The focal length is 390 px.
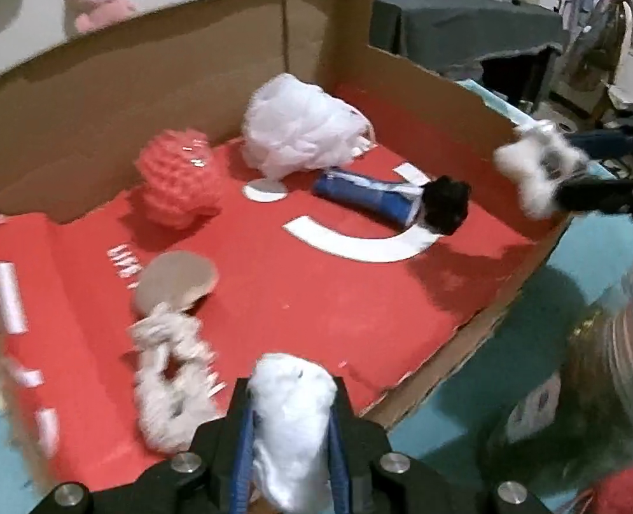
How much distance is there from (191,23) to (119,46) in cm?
5.5

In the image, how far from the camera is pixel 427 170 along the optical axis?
0.316 meters

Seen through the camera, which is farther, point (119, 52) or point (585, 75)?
point (585, 75)

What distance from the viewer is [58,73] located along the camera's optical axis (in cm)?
18.9

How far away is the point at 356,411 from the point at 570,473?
0.103m

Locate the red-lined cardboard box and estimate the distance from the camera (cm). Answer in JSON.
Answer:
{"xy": [288, 295], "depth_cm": 22.5}

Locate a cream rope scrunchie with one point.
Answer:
[170, 384]

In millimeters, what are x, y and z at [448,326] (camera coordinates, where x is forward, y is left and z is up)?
(214, -77, -39)

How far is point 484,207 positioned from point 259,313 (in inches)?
7.67

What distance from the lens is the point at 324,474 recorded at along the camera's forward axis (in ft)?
0.294

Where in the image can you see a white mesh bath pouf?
(298,123)

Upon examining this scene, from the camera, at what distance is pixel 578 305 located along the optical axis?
0.237 metres

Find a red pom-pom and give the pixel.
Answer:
(628, 499)

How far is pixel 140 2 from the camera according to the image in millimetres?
841

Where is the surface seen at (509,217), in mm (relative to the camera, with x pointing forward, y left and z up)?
(278, -151, 33)

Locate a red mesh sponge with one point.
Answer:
[178, 180]

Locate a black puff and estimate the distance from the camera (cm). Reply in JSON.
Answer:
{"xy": [446, 205], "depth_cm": 25.6}

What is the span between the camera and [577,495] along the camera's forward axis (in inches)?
5.92

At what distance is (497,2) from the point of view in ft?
3.130

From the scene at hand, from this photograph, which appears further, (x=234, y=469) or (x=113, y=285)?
(x=113, y=285)

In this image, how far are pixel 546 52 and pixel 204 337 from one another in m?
1.768

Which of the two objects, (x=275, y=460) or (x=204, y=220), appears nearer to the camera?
(x=275, y=460)

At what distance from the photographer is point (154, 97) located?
0.827ft
